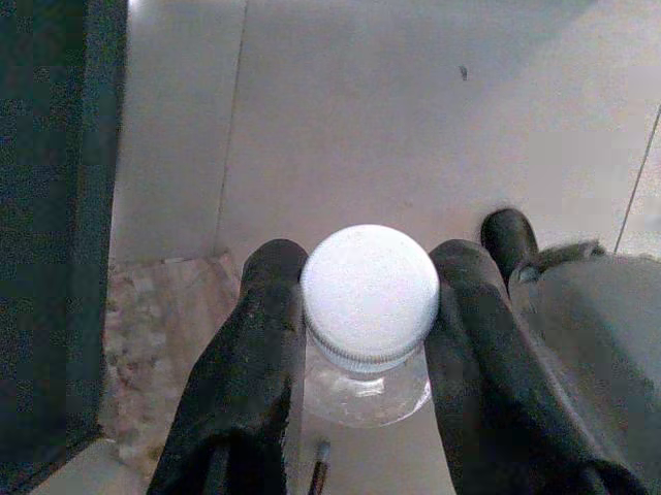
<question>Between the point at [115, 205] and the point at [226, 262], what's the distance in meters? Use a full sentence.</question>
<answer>The Euclidean distance from the point at [115, 205] to the point at [226, 262] measures 0.225 meters.</answer>
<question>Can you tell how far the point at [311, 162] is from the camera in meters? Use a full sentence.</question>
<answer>The estimated depth of the point at [311, 162] from the camera is 0.647 meters.</answer>
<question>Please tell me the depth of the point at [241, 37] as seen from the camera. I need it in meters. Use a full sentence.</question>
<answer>In camera coordinates, the point at [241, 37] has a depth of 0.638 meters.</answer>
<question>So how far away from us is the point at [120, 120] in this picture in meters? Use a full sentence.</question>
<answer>From the viewpoint of this photo, the point at [120, 120] is 0.687 meters away.</answer>
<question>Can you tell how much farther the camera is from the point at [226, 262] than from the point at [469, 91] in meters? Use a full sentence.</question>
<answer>Taking the point at [469, 91] as the reference, the point at [226, 262] is farther away by 0.119 meters.</answer>
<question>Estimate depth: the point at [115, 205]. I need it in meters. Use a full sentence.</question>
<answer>The estimated depth of the point at [115, 205] from the camera is 0.727 meters.</answer>
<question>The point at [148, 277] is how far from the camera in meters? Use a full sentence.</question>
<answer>In this image, the depth of the point at [148, 277] is roughly 0.744 meters.</answer>
